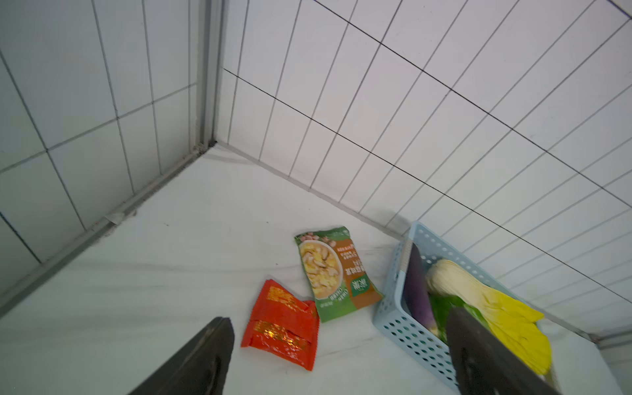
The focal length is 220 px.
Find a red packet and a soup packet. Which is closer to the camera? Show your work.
Red packet: at (281, 329), depth ≈ 28.4 cm
Soup packet: at (345, 291), depth ≈ 36.8 cm
Depths: 28.4 < 36.8
Closer to the camera: red packet
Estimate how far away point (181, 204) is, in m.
0.36
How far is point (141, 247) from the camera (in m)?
0.30
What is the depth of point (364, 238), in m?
0.48
